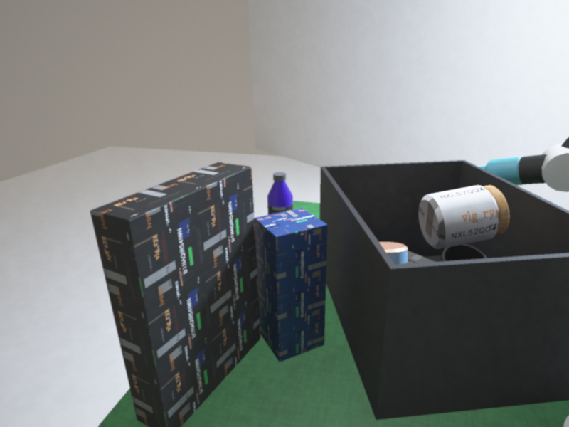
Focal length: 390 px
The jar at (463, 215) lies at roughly 553 mm from the camera.
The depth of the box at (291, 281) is 546 mm.
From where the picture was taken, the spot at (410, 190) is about 809 mm away.
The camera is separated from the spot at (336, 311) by 698 mm.
